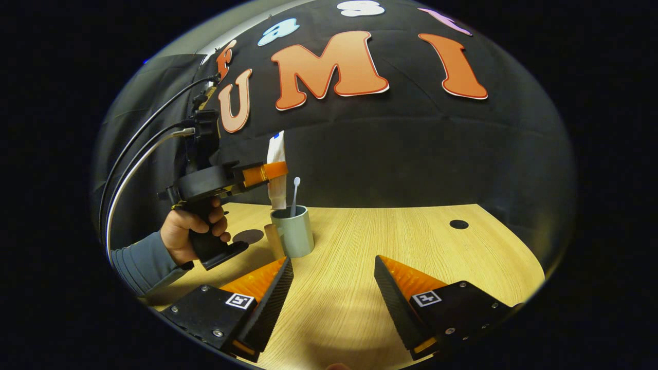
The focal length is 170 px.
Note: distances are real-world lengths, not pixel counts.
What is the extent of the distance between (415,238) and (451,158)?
271 millimetres

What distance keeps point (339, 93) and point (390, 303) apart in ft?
1.621

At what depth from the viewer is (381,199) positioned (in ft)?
1.646

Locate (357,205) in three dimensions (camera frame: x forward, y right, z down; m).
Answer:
(0.540, 0.090, 0.060)

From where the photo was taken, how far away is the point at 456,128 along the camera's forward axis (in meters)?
0.316

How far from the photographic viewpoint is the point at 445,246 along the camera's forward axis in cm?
26.1

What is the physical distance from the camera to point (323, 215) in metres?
0.529

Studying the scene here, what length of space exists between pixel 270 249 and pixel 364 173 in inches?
13.86

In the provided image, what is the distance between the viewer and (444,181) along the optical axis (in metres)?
0.400

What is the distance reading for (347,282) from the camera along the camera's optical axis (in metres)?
0.231

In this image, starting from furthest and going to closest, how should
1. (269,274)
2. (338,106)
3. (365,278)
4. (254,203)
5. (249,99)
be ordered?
(254,203), (249,99), (338,106), (365,278), (269,274)

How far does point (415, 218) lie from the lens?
0.409 metres

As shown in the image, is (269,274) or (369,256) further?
(369,256)

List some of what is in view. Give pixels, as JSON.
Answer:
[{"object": "grey-blue sleeve", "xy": [144, 267]}]

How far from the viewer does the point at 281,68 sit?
15.37 inches

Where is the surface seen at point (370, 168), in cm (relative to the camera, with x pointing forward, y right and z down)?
(46.6, 12.0, -6.9)

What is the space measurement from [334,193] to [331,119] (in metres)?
0.267
